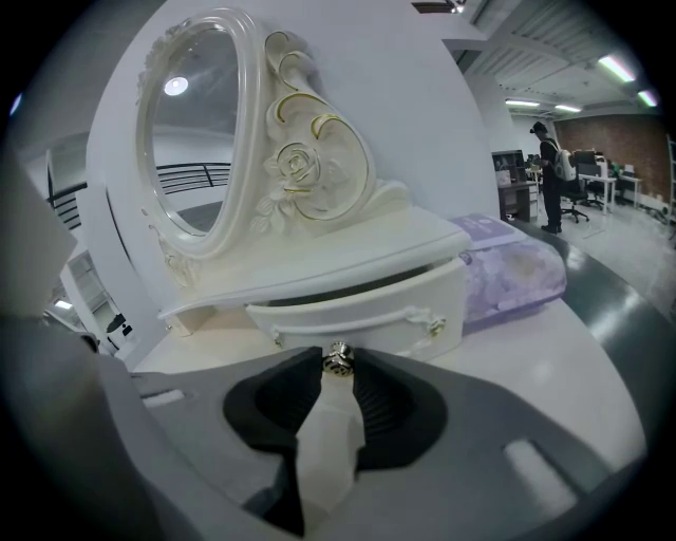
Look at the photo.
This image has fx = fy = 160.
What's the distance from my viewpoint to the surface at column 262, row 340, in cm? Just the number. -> 21.9
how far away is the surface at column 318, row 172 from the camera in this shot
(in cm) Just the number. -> 17.4
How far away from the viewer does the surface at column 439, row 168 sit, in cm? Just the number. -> 17.7
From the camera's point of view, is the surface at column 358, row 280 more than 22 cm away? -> No
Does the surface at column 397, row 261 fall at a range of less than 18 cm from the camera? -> Yes
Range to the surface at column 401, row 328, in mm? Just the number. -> 102
